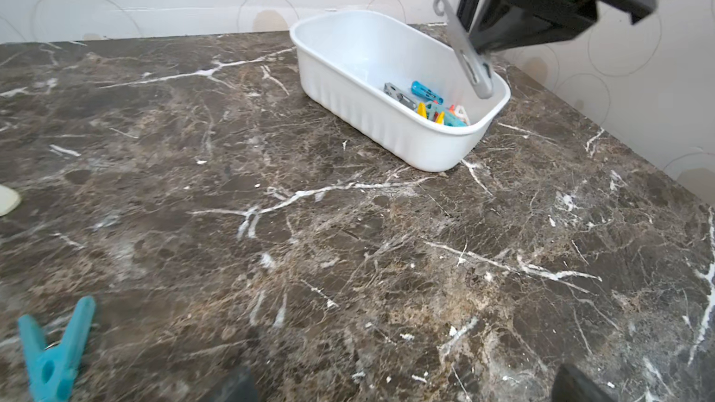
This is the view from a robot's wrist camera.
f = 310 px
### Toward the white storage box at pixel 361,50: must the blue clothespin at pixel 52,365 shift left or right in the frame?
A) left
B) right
B)

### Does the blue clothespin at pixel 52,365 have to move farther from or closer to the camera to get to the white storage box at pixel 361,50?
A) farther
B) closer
A)

